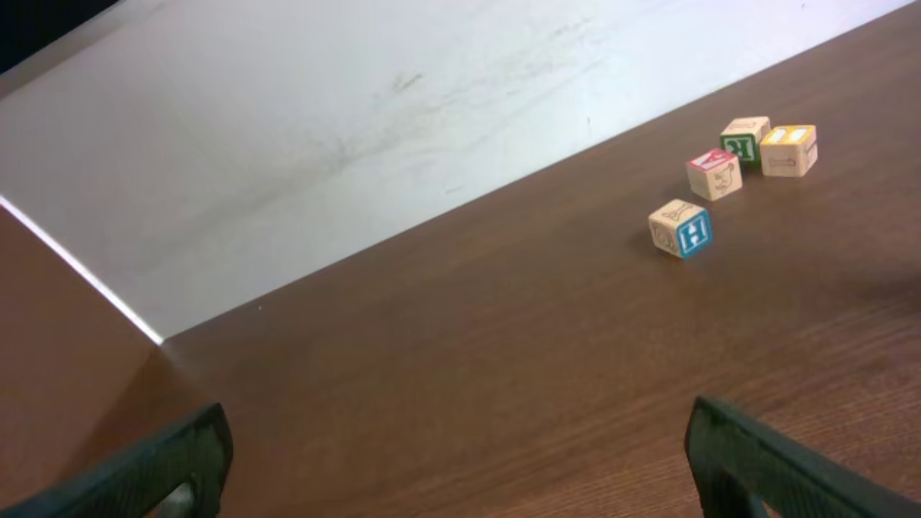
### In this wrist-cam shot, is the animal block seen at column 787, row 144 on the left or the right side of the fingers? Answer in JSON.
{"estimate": "right"}

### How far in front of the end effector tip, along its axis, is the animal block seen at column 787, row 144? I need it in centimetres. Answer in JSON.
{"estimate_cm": 29.9}

